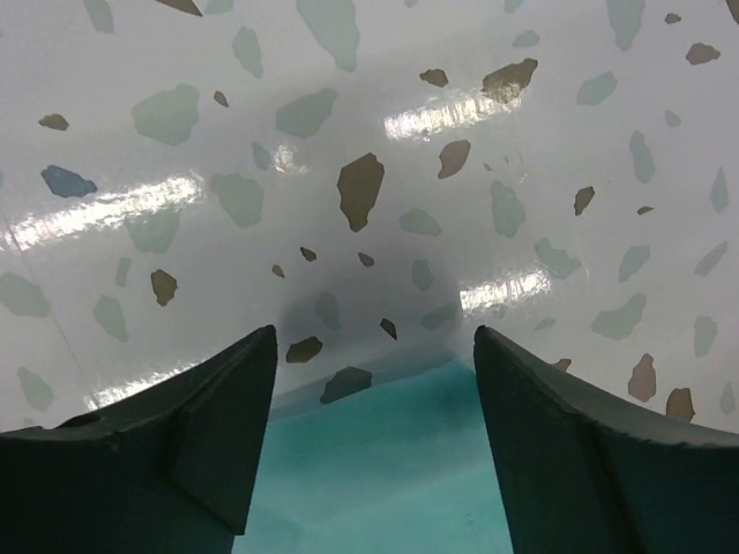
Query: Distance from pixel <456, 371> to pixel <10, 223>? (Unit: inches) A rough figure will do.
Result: 6
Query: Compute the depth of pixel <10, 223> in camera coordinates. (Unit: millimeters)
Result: 142
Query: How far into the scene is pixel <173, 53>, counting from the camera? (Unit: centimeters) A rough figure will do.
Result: 13
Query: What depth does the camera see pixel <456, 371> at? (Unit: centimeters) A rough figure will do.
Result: 17
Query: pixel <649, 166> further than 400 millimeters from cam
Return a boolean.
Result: false
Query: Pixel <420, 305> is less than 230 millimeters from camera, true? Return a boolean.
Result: true
